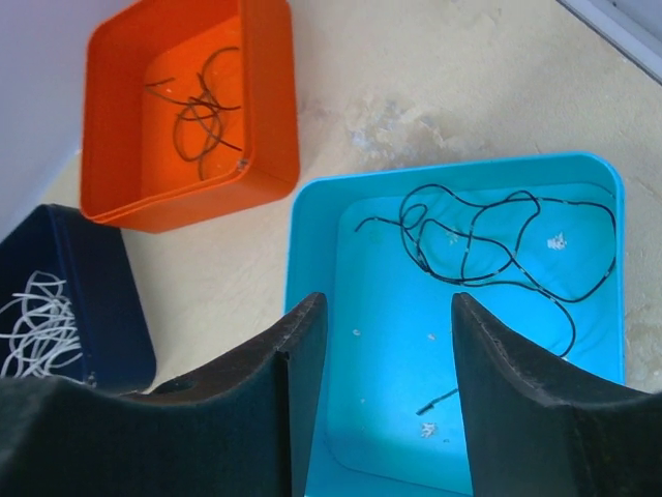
Q1. Give the straight-line distance between the orange tray at [191, 97] and the tool tip.
[A] 35.8 cm [B] 17.3 cm [C] 8.4 cm [D] 74.0 cm
A1. A

